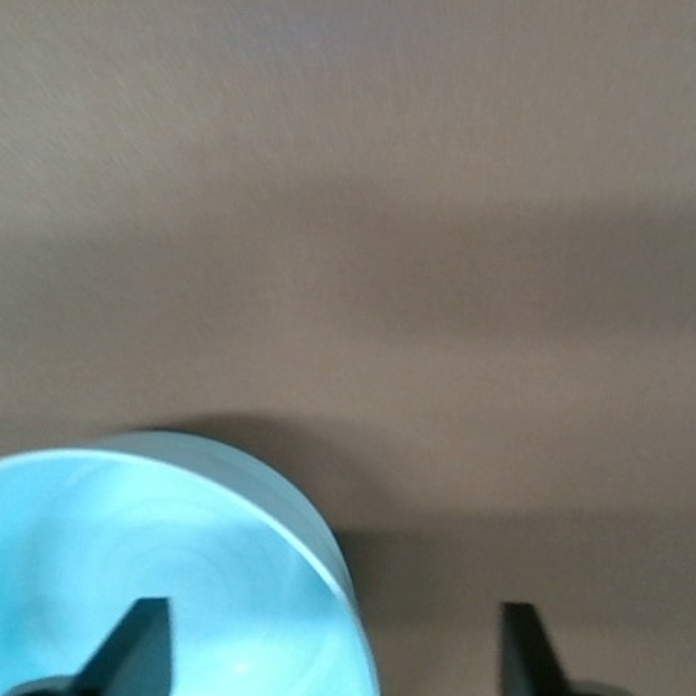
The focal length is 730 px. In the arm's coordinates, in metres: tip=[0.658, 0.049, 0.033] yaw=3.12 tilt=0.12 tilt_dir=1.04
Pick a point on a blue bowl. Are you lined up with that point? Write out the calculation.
Blue bowl: at (6, 571)
Where the gripper would land: (354, 561)
Error right in the picture ≈ -0.091 m
Error up in the picture ≈ 0.001 m
Picture right, in the arm's axes = (cos(yaw), sin(yaw)) = (cos(3.12), sin(3.12)) = (-1.000, 0.022)
Picture up, in the arm's axes = (-sin(yaw), cos(yaw)) = (-0.022, -1.000)
Move = error right * picture right + error up * picture up = -0.091 * (-1.000, 0.022) + 0.001 * (-0.022, -1.000) = (0.091, -0.003) m
New position = tip + move = (0.658, 0.049) + (0.091, -0.003) = (0.749, 0.046) m
Length of the move = sqrt(0.091^2 + (-0.003)^2) = 0.091 m
Lined up (within 0.02 m)? 0.091 >= 0.02, so no
